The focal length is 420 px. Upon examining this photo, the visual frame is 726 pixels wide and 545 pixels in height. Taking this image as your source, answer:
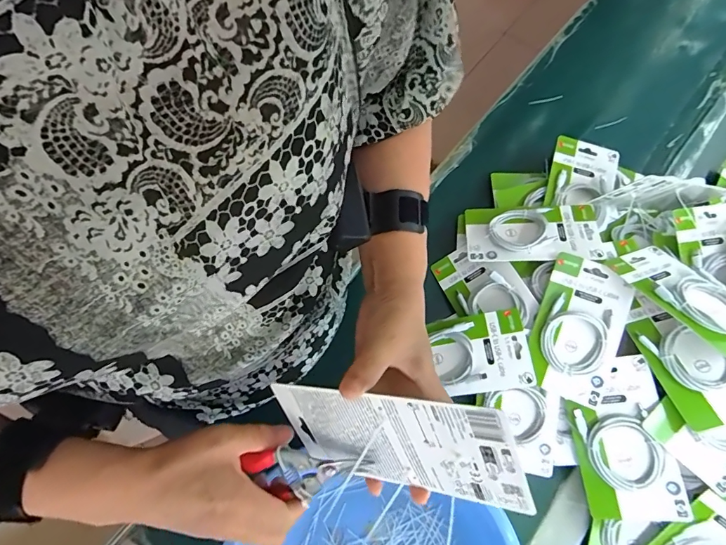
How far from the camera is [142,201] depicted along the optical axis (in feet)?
0.590

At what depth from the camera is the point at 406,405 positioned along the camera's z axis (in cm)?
26.8

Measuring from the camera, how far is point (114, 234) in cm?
17.7

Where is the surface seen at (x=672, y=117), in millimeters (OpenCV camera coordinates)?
(576, -288, 786)

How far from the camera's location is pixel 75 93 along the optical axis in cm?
15.0

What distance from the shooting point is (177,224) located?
0.631 ft

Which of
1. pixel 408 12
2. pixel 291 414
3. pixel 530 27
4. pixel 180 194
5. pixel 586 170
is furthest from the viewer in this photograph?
pixel 530 27

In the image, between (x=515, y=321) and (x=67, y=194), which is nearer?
(x=67, y=194)

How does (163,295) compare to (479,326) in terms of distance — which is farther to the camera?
(479,326)

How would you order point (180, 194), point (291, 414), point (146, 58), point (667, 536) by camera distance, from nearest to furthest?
point (146, 58) < point (180, 194) < point (291, 414) < point (667, 536)

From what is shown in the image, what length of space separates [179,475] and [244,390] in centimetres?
9.9

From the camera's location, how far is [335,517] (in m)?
0.533

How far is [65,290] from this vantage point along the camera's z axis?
6.65 inches

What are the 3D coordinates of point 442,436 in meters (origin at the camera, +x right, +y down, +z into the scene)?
(0.051, 0.104, 0.269)

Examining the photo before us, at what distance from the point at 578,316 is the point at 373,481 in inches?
14.00

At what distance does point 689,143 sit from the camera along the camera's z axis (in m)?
0.749

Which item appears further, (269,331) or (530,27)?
(530,27)

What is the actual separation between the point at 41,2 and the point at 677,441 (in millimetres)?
654

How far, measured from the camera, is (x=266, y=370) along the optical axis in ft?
1.292

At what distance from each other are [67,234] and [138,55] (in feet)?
0.244

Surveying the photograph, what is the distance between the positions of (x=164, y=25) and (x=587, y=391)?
56.6 centimetres

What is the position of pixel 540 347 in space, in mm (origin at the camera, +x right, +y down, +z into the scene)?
(229, 97, 545)

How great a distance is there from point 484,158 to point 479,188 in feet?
0.184
